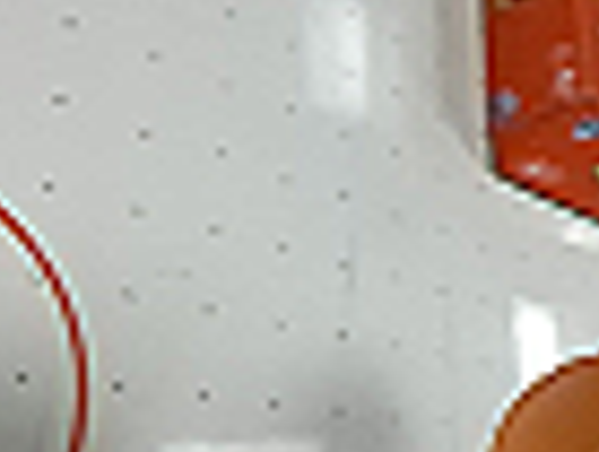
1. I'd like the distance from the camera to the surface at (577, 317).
Relative to the camera, the surface at (577, 317) sits at a depth of 0.369 m.
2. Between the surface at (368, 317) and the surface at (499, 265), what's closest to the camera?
Between the surface at (368, 317) and the surface at (499, 265), the one closer to the camera is the surface at (368, 317).
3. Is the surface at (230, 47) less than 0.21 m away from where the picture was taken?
no
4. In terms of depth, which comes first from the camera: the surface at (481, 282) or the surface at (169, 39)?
Of the surface at (169, 39) and the surface at (481, 282), the one nearer the lens is the surface at (169, 39).
